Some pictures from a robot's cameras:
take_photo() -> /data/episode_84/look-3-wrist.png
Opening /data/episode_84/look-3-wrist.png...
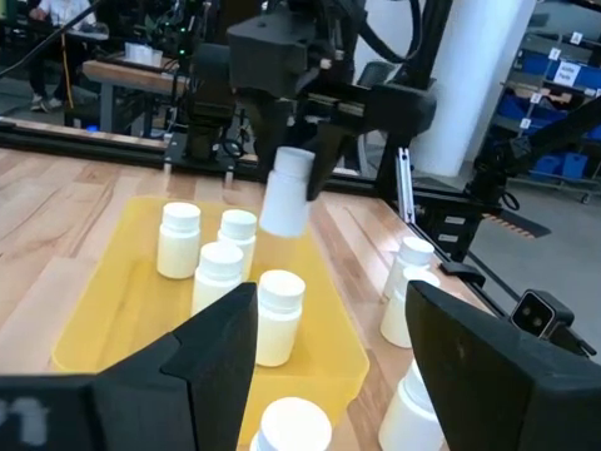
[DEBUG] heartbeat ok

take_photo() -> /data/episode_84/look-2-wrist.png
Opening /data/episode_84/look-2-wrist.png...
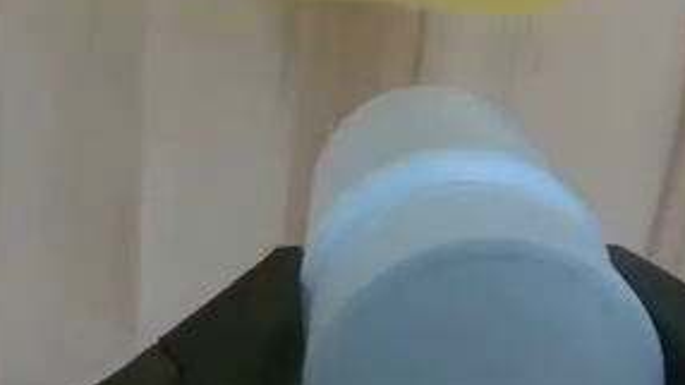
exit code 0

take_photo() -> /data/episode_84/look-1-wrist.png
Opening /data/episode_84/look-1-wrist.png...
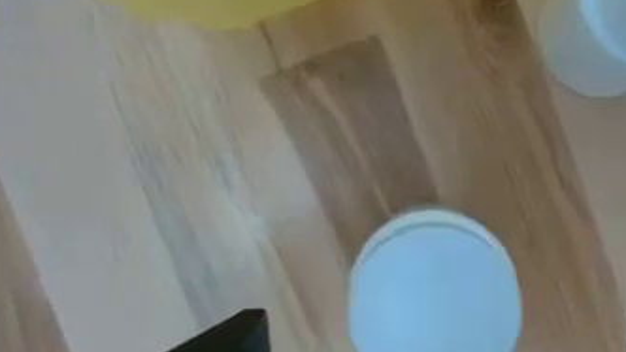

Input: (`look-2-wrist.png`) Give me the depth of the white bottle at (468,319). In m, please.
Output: The white bottle at (468,319) sits about 0.08 m away.
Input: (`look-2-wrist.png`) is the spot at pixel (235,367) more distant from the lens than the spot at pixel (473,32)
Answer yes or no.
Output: no
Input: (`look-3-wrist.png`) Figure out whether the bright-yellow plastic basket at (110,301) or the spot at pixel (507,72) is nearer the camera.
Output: I'd say the bright-yellow plastic basket at (110,301).
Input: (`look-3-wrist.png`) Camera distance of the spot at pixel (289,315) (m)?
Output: That's 0.31 m.
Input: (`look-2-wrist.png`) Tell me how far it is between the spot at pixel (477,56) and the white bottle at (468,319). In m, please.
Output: They're about 0.15 m apart.
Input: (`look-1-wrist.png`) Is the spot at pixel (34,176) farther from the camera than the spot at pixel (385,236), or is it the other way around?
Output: The spot at pixel (34,176), I'd say.
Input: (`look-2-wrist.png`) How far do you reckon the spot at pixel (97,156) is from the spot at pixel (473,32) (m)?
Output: My estimate is 0.12 m.
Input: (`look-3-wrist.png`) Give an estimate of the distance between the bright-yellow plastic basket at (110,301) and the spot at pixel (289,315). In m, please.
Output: Roughly 0.15 m in a straight line.
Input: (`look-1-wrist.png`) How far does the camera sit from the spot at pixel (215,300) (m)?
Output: 0.20 m.
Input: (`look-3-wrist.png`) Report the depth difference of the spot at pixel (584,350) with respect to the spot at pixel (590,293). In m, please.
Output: Approximately -2.37 m.
